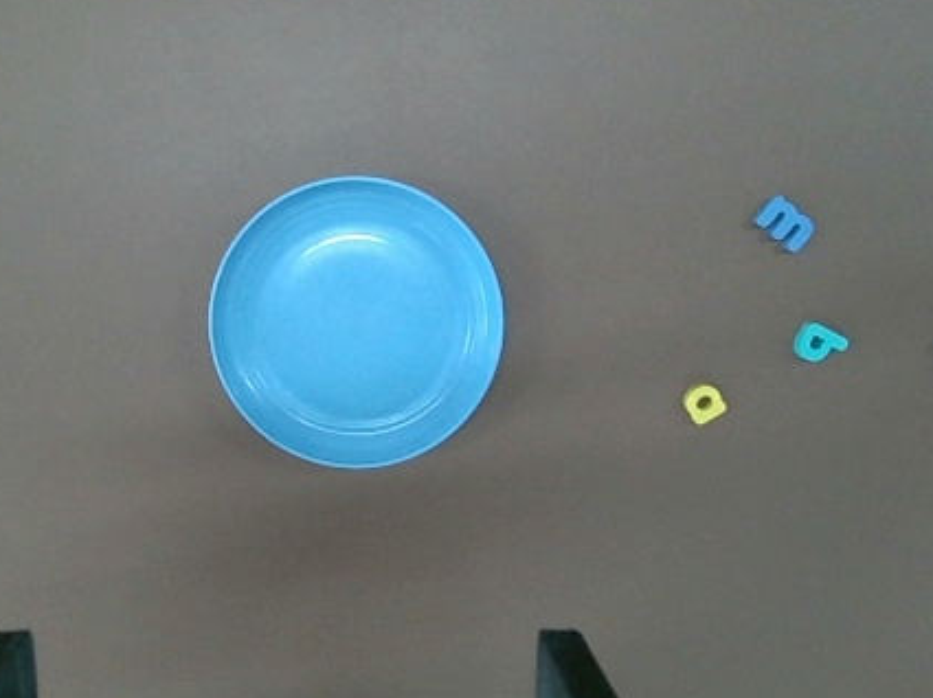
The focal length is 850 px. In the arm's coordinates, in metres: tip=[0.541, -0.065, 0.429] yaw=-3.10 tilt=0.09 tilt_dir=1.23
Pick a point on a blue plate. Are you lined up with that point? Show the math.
Blue plate: pixel (356, 321)
Where the gripper would land: (348, 311)
Gap right in the image: about 0.006 m
Gap up in the image: about -0.007 m
Image right, in the arm's axes = (cos(yaw), sin(yaw)) = (cos(-3.10), sin(-3.10)) = (-0.999, -0.042)
Image up, in the arm's axes = (-sin(yaw), cos(yaw)) = (0.042, -0.999)
Move = gap right * image right + gap up * image up = 0.006 * (-0.999, -0.042) + (-0.007) * (0.042, -0.999) = (-0.006, 0.007) m
Goal = tip + move = (0.541, -0.065) + (-0.006, 0.007) = (0.535, -0.058) m
Length of the move = sqrt((-0.006)^2 + 0.007^2) = 0.009 m
Lined up (within 0.02 m)? 0.009 < 0.02, so yes
